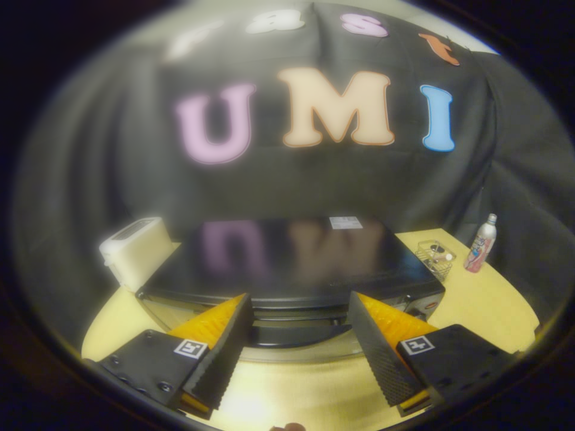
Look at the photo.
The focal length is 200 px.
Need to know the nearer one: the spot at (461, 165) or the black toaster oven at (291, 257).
The black toaster oven at (291, 257).
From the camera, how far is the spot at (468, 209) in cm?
59.4 centimeters.
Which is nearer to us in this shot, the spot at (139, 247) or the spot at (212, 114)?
The spot at (139, 247).
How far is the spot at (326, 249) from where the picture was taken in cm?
23.2 centimeters.
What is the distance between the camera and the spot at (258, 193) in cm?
64.1 centimeters.
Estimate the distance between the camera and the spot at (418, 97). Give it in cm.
42.9 centimeters.
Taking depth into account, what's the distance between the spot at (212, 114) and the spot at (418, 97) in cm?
69.5 centimeters.
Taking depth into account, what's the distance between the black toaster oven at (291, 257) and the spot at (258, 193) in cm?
45.5 centimeters.
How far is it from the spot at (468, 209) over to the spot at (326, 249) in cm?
83.5 centimeters.
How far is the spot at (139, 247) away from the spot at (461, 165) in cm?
109.9 centimeters.
